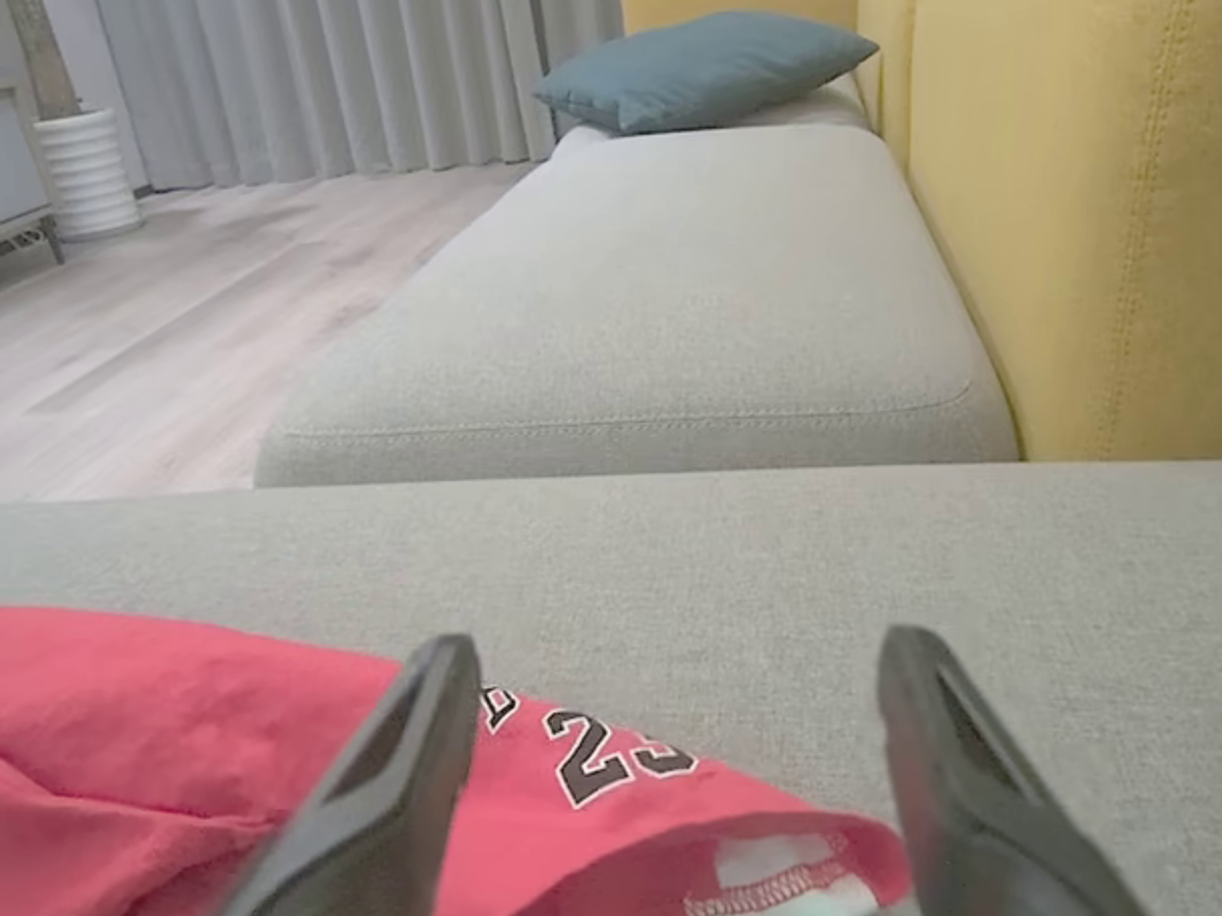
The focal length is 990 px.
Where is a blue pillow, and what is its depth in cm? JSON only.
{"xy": [685, 77], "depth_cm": 160.7}
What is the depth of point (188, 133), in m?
3.77
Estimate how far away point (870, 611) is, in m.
0.37
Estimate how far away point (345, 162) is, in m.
3.76
